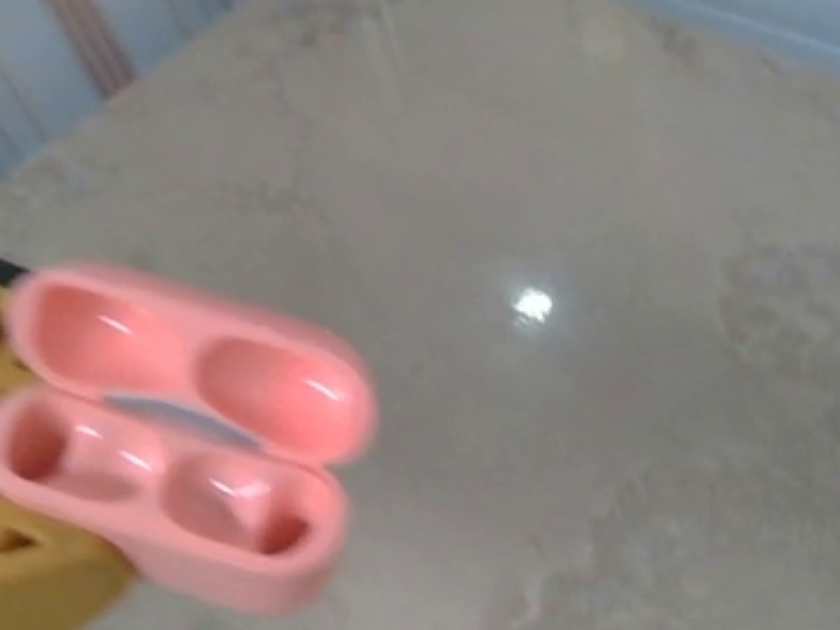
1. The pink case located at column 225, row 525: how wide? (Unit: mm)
55 millimeters.
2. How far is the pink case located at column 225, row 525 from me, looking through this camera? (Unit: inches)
5.7 inches.
